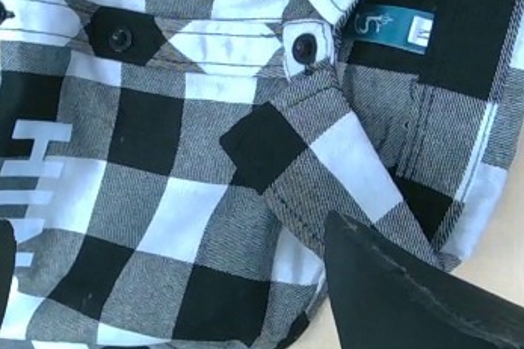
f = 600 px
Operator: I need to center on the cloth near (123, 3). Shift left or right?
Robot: left
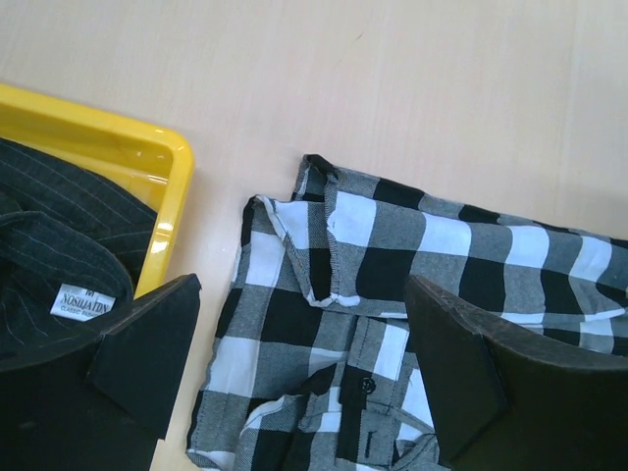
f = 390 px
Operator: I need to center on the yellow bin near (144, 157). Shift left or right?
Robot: left
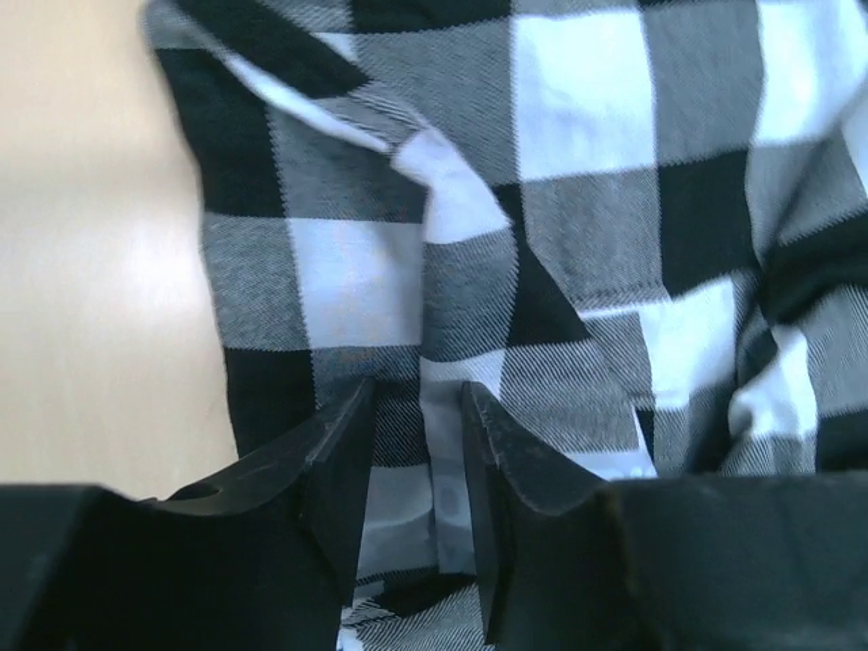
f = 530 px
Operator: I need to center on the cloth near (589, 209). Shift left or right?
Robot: right
